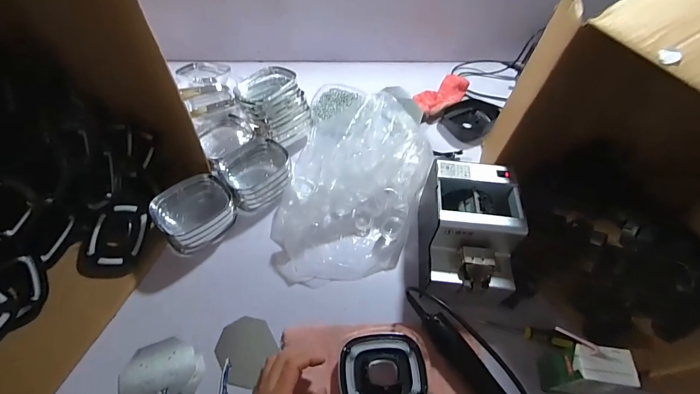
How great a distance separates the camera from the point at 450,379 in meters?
0.488

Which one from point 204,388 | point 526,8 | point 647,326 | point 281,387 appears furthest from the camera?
point 526,8

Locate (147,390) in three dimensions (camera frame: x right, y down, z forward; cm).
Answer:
(-27.2, 26.0, 46.6)

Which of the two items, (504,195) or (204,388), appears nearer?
(204,388)

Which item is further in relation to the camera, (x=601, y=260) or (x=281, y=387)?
(x=601, y=260)

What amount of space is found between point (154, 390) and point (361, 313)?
303mm

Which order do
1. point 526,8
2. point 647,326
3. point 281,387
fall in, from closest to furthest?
1. point 281,387
2. point 647,326
3. point 526,8

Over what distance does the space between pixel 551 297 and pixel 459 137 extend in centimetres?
36.5

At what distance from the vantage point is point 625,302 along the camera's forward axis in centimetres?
54.6

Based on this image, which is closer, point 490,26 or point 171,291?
point 171,291

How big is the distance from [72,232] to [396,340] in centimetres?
54.5

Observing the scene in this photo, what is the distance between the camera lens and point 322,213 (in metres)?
0.628

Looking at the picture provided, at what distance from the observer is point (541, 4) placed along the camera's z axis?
0.737 meters

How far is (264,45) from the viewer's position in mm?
880

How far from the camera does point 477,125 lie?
77.1 cm

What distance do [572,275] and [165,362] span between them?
2.087 ft

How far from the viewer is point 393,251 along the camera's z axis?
60.1 cm

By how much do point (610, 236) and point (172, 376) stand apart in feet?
2.434

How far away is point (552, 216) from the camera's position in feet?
2.018

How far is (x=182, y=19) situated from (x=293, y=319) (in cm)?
71.7

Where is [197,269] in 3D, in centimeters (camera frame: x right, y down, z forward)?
(-25.4, 12.1, 57.8)

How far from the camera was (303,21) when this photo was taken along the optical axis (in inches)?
33.31

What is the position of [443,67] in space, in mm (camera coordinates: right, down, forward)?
(238, -329, 880)
